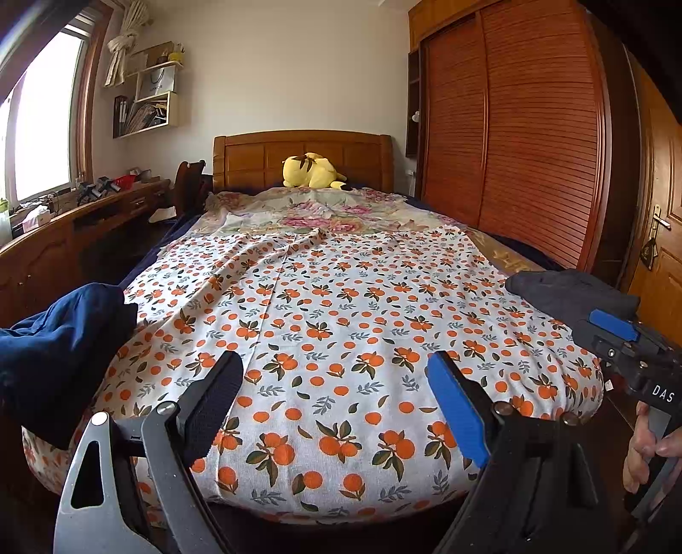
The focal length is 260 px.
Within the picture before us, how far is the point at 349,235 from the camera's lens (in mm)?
1042

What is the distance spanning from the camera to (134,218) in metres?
1.309

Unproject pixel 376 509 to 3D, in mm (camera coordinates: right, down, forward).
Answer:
(48, 253, 217)

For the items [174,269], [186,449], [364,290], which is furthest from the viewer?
[174,269]

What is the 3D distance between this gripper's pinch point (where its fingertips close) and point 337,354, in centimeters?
30.2

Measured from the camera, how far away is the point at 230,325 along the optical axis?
19.28 inches

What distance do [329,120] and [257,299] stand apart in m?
1.896

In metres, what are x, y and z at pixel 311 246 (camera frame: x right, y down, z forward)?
(-0.080, -0.140, 0.909)

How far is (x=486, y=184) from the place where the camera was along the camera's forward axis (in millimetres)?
1132

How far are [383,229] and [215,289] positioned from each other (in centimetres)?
76.5

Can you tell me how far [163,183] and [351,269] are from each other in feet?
6.120

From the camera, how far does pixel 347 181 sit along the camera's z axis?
6.333 ft

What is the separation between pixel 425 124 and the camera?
158.2 cm

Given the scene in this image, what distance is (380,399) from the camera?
1.090 feet

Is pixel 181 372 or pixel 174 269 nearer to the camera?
pixel 181 372

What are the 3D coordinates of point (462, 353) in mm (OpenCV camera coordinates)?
(227, 119, 420)

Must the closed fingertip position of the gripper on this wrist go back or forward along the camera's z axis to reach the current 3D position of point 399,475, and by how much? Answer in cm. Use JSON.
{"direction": "forward", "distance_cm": 10.3}

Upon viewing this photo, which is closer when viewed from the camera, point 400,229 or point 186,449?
point 186,449

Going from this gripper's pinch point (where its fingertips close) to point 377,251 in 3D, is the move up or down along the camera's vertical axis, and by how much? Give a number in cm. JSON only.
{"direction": "up", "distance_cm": 15.5}

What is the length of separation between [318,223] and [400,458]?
3.517 feet

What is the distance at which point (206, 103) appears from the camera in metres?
1.571

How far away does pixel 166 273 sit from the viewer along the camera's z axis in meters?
0.690

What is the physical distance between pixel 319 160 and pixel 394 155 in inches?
31.38

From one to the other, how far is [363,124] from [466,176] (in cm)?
110.1

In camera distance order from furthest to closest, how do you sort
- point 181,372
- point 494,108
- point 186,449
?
point 494,108 > point 181,372 > point 186,449

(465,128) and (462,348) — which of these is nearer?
(462,348)

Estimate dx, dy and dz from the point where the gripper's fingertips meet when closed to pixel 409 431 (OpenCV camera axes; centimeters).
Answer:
(9.4, 14.4, 15.2)
